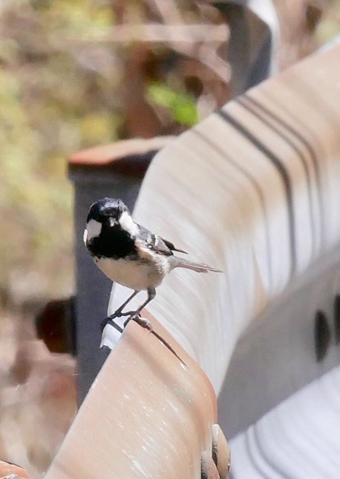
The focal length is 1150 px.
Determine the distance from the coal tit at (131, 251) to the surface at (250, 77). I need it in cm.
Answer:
About 13.1 cm
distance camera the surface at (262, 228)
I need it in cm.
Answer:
About 58.6 cm
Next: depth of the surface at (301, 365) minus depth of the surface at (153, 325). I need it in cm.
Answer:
About 14.6 cm
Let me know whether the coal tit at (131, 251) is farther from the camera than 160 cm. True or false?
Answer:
False
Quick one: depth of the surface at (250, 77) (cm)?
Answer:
About 71.2 cm
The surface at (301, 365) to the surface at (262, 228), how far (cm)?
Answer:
About 12.2 cm
